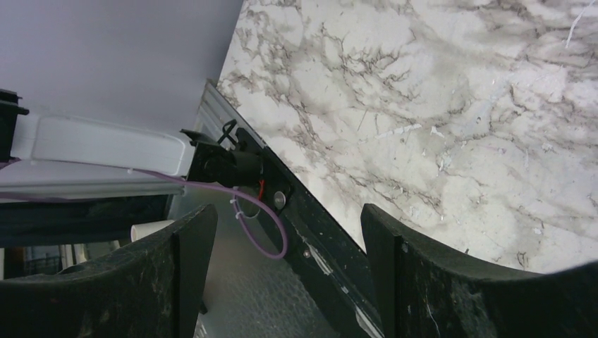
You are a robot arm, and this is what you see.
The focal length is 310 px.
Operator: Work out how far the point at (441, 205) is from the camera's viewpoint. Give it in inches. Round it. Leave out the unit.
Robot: 13
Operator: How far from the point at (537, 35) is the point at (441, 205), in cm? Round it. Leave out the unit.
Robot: 18
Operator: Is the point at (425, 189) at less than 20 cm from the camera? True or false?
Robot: false
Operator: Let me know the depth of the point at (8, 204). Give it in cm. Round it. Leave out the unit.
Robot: 64
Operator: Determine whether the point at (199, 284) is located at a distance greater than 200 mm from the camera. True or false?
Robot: false
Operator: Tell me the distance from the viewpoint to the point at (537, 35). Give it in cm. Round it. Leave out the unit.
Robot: 27
